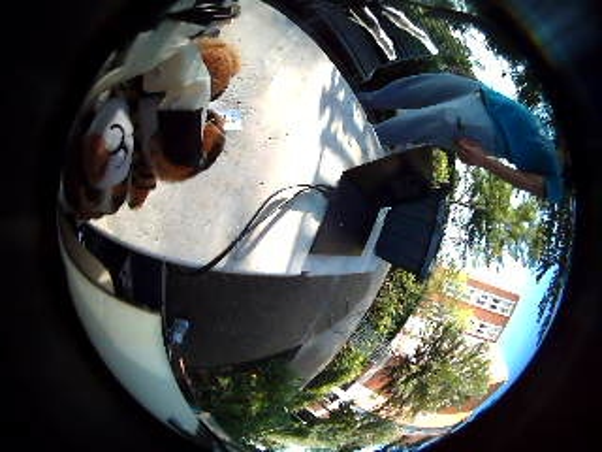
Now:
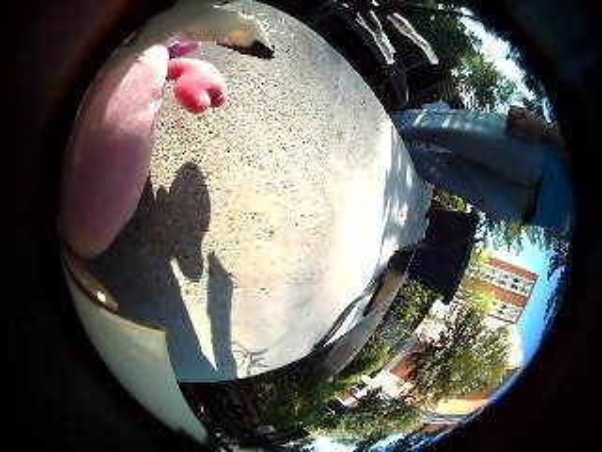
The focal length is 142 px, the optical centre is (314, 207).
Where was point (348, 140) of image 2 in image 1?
[287, 51]
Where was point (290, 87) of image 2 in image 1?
[258, 25]
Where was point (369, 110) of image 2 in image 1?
[310, 48]
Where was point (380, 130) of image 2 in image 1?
[320, 62]
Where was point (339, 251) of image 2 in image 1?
[266, 104]
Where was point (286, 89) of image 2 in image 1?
[256, 25]
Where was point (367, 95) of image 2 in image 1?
[311, 42]
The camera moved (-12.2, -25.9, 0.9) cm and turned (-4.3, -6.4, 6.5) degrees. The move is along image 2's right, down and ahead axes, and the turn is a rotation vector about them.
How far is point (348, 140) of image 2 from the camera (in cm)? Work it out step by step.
Match in image 1: (287, 51)
Lens distortion: too large to triangulate
Estimated depth ≈ 17.0 cm
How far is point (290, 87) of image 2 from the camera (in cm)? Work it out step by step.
Match in image 1: (258, 25)
Lens distortion: too large to triangulate
Estimated depth ≈ 10.8 cm
